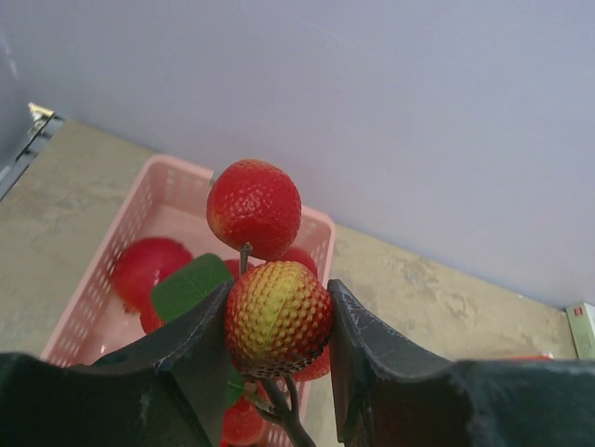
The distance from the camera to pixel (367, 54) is 30 cm.
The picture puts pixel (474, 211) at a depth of 44 cm.
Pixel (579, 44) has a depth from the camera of 26 cm.
